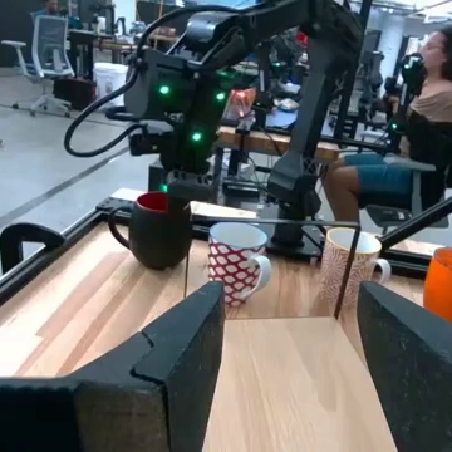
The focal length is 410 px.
Hauling the dark mug at pixel (161,226) over to the red-and-white patterned mug at pixel (239,263), which side of the dark mug at pixel (161,226) is the trailing side, right or left?

left

Sweeping your eyes right to left across the picture, which one do you see second, the red-and-white patterned mug at pixel (239,263) or the dark mug at pixel (161,226)?

the dark mug

